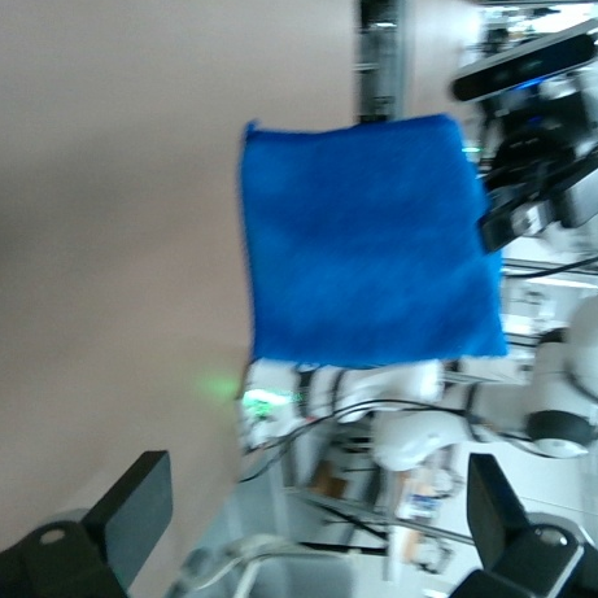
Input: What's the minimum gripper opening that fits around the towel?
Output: 174 millimetres
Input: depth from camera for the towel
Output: 376 millimetres
